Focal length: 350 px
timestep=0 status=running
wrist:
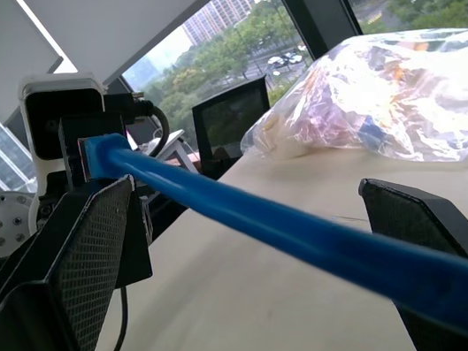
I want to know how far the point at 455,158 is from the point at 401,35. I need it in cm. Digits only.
22.7
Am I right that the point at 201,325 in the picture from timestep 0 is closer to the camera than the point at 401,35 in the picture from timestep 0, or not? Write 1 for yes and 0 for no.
1
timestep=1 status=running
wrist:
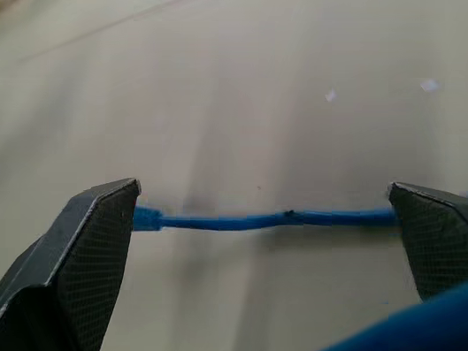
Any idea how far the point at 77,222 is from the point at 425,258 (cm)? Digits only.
8.0
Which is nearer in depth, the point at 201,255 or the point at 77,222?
point at 77,222
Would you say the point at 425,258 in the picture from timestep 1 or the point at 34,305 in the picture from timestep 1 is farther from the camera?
point at 425,258 in the picture from timestep 1
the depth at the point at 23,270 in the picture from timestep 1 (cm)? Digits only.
5.8
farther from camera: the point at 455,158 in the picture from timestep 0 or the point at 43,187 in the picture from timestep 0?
point at 455,158 in the picture from timestep 0
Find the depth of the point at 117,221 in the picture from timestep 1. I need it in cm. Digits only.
8.0
